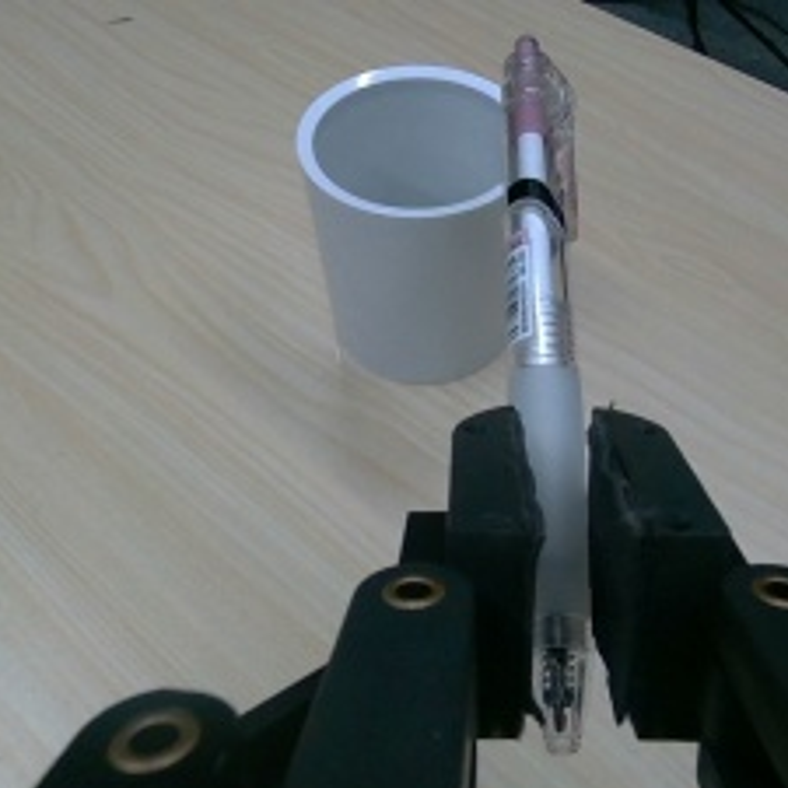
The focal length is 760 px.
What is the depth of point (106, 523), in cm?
28.6
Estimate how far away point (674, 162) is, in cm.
41.6
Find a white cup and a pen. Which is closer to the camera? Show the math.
White cup: at (401, 134), depth ≈ 31.2 cm
Pen: at (534, 89), depth ≈ 16.7 cm
Compare the depths: 16.7 < 31.2
Closer: pen
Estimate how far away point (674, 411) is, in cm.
32.4
